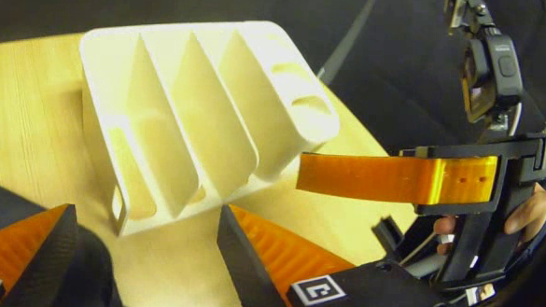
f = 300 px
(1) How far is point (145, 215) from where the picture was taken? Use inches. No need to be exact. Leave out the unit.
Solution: 15
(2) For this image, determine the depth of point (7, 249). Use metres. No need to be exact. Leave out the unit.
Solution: 0.07
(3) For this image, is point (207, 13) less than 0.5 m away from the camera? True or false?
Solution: false
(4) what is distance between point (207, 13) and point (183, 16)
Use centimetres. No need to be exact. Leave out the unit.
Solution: 7
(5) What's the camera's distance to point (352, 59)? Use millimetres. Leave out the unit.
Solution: 1287
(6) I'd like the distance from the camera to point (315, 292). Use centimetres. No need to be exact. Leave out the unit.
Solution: 8
